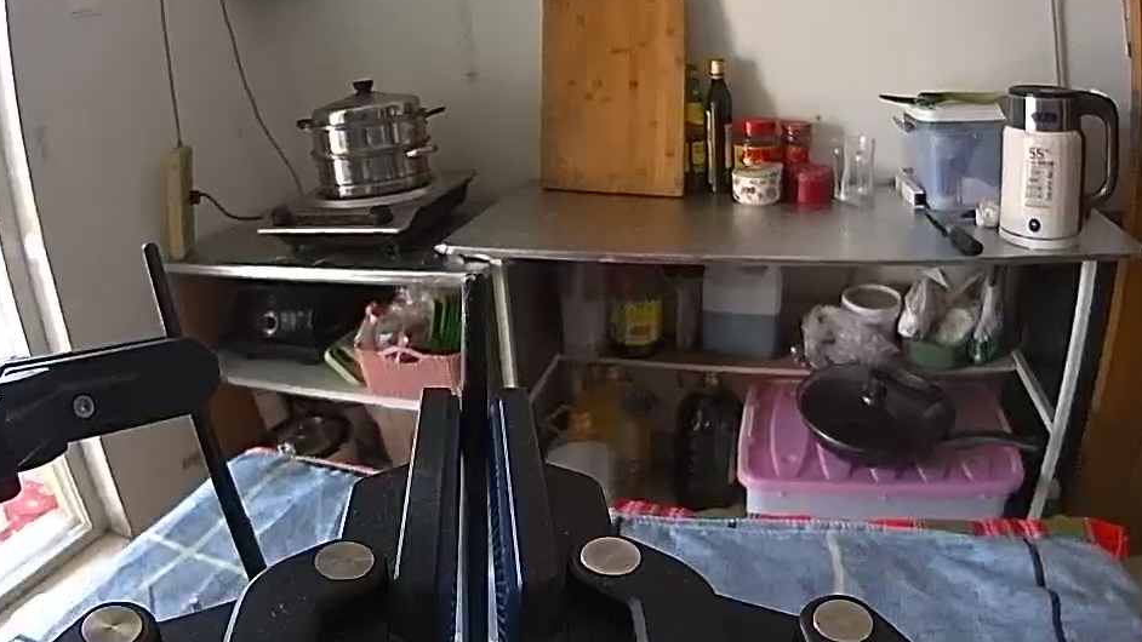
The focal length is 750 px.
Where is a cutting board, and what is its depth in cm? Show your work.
Location: (615, 36)
Endpoints: (541, 85), (682, 87)
Size in the image = √((682 - 541)² + (87 - 85)²) = 141 px
True size ≈ 29.3 cm
Depth = focal length × true size / size in the image = 750 × 29.3 / 141 = 155.9 cm
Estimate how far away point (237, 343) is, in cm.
159.2
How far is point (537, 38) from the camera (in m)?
1.560
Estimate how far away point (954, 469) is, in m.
1.005
